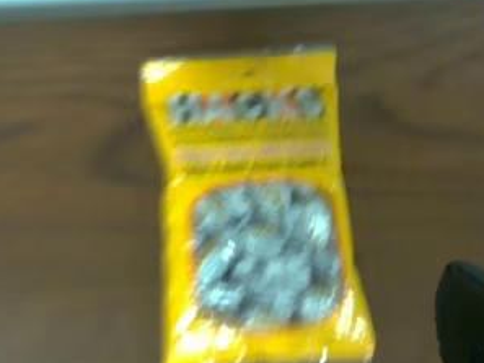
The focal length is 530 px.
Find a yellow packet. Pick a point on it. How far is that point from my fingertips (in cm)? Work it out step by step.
Where the fingertips would meet: at (170, 307), depth ≈ 9.5 cm
Yellow packet: at (264, 305), depth ≈ 27.0 cm
Ahead = object depth - fingertip depth = 27.0 - 9.5 = 17.5 cm
Right of the fingertips ≈ 4.8 cm
Down from the fingertips ≈ 6.3 cm
Straight-line distance = √(ahead² + right² + down²) = √(17.5² + 4.8² + 6.3²) = 19.2 cm
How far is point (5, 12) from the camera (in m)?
0.327
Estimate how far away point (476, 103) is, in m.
0.339
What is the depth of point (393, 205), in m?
0.315
